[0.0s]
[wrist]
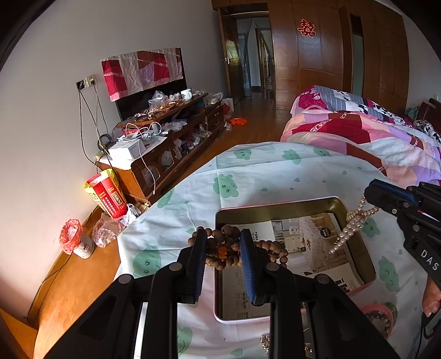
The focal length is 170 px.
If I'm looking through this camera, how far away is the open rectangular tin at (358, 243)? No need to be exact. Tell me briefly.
Somewhere near 17 cm.
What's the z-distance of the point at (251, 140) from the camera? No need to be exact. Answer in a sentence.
It's 181 cm away.
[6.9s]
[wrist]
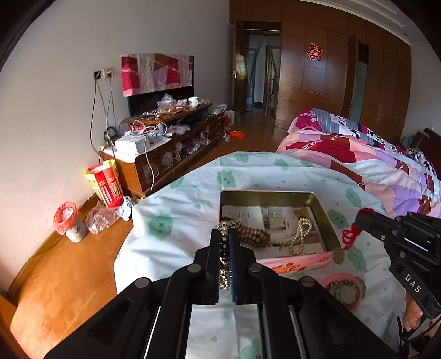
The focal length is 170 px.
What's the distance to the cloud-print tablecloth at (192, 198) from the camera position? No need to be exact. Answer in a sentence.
The camera is 35 cm from the cloud-print tablecloth at (192, 198).
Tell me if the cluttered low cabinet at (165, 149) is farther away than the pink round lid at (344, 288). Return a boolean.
true
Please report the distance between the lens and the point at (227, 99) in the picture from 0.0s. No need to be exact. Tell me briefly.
Estimated at 250 cm.
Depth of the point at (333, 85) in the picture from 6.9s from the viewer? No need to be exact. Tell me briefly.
Roughly 200 cm.
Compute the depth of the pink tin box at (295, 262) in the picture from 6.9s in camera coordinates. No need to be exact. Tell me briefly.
21 cm or so.
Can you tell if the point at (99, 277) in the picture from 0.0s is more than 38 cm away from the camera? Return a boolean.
true
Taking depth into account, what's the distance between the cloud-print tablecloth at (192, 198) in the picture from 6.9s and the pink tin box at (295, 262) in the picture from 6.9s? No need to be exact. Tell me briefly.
About 23 cm, straight-line.
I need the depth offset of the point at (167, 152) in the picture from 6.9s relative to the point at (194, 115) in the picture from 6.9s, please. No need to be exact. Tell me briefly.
Close to -39 cm.
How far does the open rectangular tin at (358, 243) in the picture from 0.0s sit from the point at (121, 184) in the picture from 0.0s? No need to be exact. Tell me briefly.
About 135 cm, straight-line.
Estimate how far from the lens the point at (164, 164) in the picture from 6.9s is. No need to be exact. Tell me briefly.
Roughly 129 cm from the viewpoint.
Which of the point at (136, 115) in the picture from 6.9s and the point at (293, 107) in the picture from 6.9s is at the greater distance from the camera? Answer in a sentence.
It's the point at (293, 107) in the picture from 6.9s.
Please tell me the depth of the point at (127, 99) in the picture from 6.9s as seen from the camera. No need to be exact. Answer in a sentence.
Its depth is about 114 cm.
